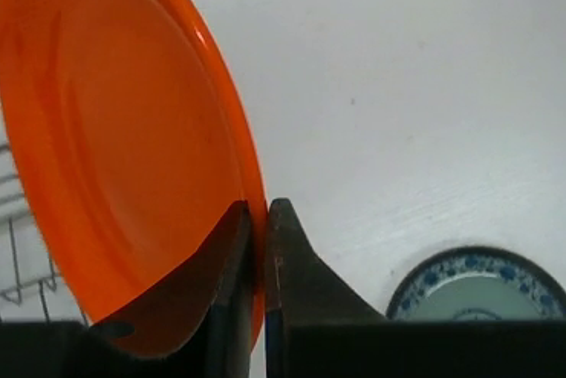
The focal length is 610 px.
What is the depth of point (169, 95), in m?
0.179
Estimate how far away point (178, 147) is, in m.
0.183
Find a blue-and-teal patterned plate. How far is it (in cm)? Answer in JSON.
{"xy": [467, 283], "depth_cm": 47.7}
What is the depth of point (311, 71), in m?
0.564
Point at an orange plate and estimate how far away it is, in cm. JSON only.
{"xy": [133, 146], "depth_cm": 19.9}
